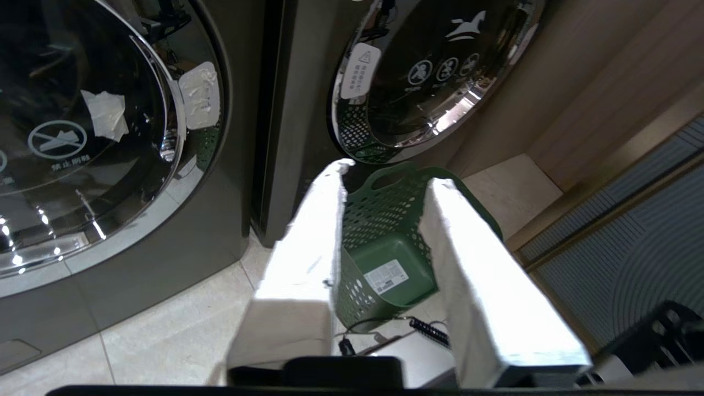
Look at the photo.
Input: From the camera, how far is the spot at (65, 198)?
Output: 0.482 m
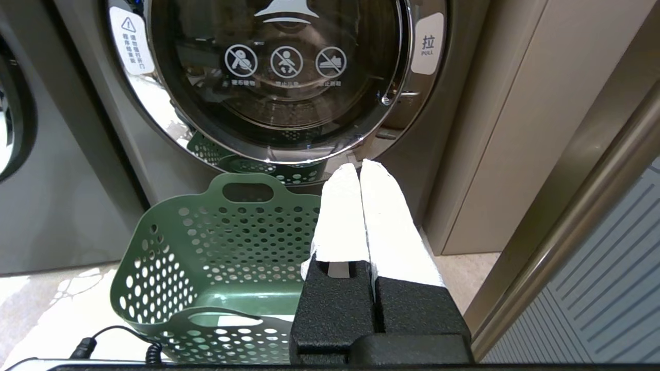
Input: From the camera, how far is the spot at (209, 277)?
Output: 0.807 m
